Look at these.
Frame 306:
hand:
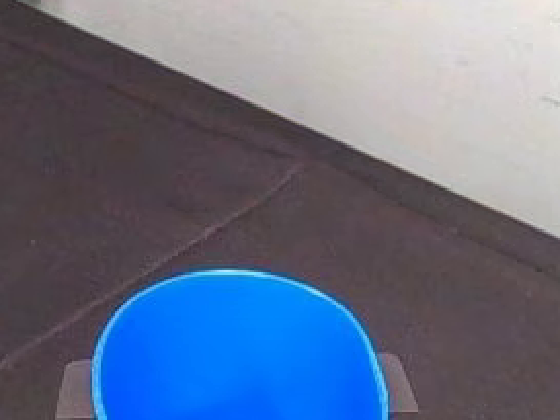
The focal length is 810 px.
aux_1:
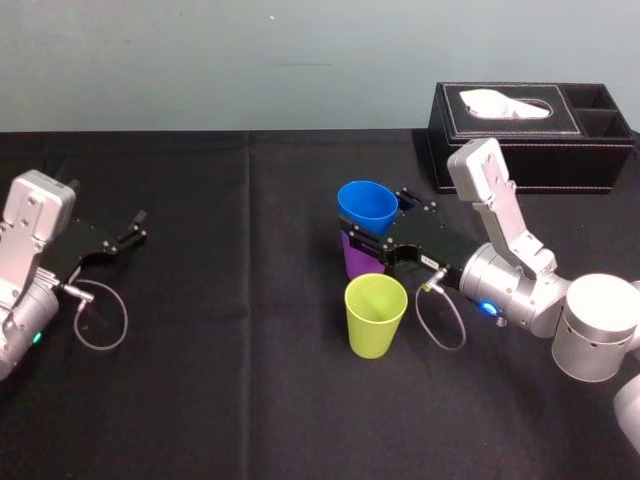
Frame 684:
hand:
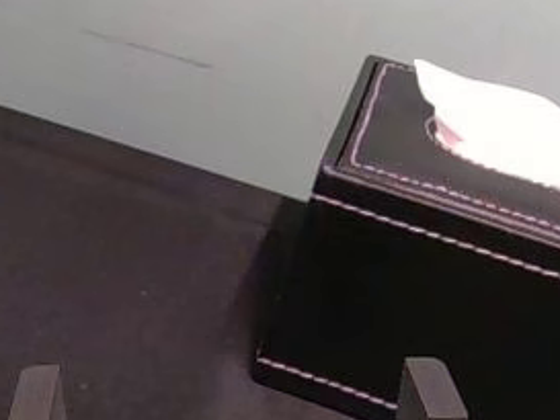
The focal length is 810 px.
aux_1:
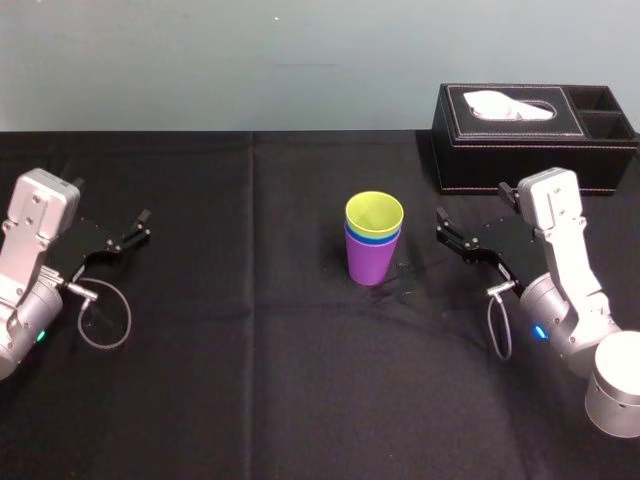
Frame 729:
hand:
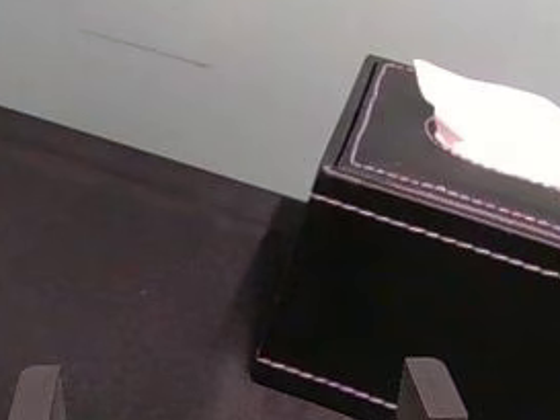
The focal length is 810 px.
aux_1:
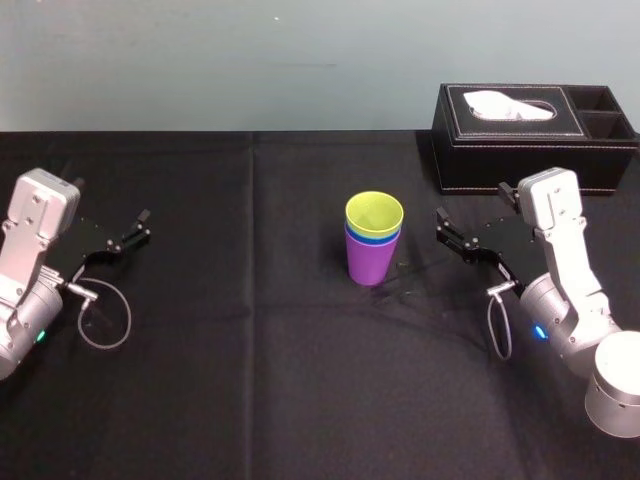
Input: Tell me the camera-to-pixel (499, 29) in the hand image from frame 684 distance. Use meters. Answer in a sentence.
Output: The range from the camera to pixel (499, 29) in the hand image from frame 684 is 0.631m.
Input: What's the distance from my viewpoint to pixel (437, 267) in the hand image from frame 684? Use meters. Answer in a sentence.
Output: The distance between the lens and pixel (437, 267) in the hand image from frame 684 is 0.268m.
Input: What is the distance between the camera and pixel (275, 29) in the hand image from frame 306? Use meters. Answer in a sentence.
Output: The depth of pixel (275, 29) in the hand image from frame 306 is 0.833m.
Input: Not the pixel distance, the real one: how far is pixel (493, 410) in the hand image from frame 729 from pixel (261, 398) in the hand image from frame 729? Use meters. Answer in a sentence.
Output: The estimated distance from pixel (261, 398) in the hand image from frame 729 to pixel (493, 410) in the hand image from frame 729 is 0.082m.
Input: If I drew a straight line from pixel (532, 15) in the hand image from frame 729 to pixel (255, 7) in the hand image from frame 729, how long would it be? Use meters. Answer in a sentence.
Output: The segment joining pixel (532, 15) in the hand image from frame 729 and pixel (255, 7) in the hand image from frame 729 has a length of 0.209m.
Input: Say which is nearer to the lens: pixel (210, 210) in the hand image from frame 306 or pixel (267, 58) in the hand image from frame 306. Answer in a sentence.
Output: Of pixel (210, 210) in the hand image from frame 306 and pixel (267, 58) in the hand image from frame 306, nearest the camera position is pixel (210, 210) in the hand image from frame 306.
